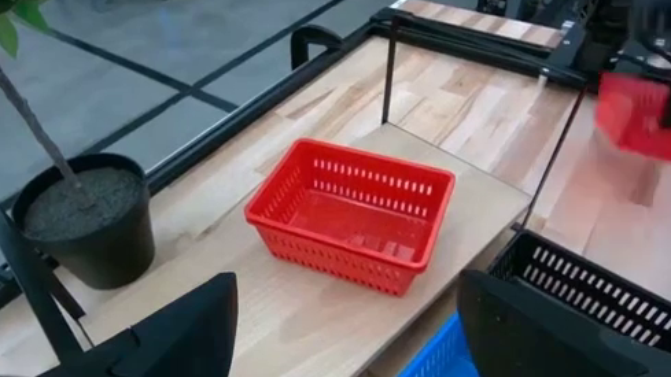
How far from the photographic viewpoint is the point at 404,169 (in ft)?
1.346

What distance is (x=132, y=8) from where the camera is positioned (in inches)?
121.46

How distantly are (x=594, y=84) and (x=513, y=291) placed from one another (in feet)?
2.328

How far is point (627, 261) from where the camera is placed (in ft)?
1.544

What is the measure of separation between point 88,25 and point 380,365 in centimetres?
327.8

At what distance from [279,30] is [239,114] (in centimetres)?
231.1

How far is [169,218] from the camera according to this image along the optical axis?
0.510 meters

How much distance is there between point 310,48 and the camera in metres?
0.830

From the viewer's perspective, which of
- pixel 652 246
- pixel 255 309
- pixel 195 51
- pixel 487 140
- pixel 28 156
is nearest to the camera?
pixel 255 309

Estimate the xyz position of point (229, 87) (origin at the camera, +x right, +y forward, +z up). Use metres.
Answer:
(-0.547, 2.287, 0.521)

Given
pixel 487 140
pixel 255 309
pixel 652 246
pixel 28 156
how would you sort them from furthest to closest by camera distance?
pixel 28 156 > pixel 487 140 > pixel 652 246 > pixel 255 309

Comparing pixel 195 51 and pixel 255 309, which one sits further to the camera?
pixel 195 51

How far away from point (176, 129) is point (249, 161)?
158.7cm

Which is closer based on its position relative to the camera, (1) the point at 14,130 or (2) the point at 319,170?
(2) the point at 319,170

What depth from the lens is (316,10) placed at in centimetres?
300.6

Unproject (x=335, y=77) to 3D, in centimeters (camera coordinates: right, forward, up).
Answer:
(-0.2, 73.8, 18.0)

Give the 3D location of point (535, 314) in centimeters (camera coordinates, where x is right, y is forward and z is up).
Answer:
(3.5, 8.0, -2.3)

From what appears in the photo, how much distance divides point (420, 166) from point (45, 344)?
387mm

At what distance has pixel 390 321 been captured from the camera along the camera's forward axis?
1.207ft

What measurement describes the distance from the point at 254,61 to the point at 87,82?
91.4 cm

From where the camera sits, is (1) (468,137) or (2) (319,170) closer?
(2) (319,170)

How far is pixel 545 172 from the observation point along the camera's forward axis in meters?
0.570

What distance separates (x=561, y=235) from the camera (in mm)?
496
